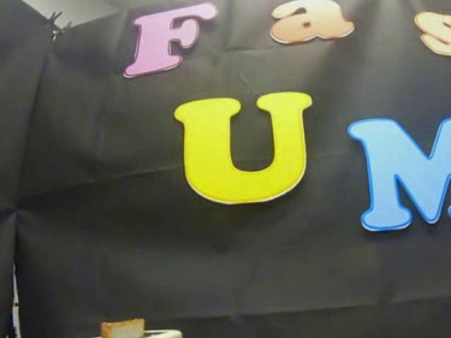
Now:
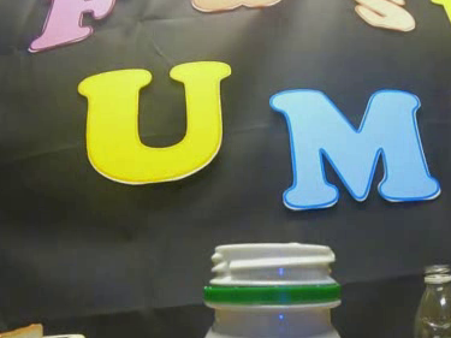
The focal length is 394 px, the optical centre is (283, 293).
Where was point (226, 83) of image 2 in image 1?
[308, 112]
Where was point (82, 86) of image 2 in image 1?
[178, 112]
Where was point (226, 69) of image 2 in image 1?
[308, 99]
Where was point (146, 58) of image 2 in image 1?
[233, 87]
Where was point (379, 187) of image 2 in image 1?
[449, 210]
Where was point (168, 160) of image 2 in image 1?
[259, 183]
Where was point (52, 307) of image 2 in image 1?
[148, 309]
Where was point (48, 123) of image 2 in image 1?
[147, 144]
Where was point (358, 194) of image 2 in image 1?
[430, 216]
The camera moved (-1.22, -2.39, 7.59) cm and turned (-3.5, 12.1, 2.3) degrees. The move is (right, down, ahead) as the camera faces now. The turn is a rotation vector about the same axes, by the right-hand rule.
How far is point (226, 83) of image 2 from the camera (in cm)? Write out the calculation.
Match in image 1: (308, 112)
Lens distortion: too large to triangulate
Depth ≈ 71.3 cm
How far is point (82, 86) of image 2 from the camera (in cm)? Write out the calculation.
Match in image 1: (178, 112)
Lens distortion: too large to triangulate
Depth ≈ 66.6 cm
